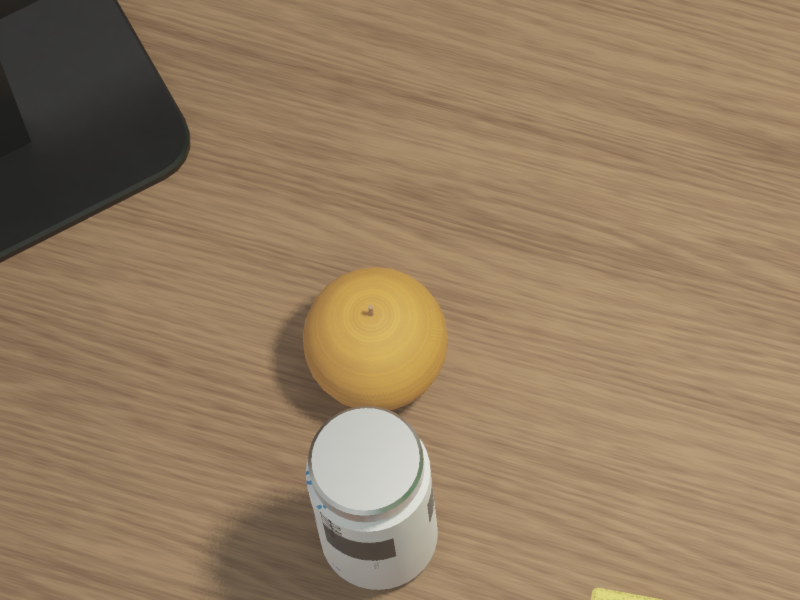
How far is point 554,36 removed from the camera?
167.0 cm

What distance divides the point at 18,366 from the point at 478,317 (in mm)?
255

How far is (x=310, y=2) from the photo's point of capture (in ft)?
5.53

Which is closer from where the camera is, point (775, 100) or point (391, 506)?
point (391, 506)

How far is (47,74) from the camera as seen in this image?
5.465 feet

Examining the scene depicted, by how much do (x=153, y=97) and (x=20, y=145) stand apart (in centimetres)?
8.0

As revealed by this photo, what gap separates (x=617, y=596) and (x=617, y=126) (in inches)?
11.25

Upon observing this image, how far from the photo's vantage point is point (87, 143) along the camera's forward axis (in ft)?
5.41

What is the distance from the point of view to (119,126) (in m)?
1.65

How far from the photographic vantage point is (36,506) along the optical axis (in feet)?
5.17

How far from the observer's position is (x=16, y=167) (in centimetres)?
164.4

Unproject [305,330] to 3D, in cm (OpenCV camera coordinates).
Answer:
(-5.0, 1.6, 155.5)

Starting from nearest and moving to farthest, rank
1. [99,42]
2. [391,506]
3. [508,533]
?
[391,506]
[508,533]
[99,42]

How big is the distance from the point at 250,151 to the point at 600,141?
19.7 cm

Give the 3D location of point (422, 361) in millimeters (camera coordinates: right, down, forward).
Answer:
(12, 32, 1539)

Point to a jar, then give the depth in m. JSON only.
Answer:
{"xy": [372, 497], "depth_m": 1.437}

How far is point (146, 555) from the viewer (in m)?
1.56
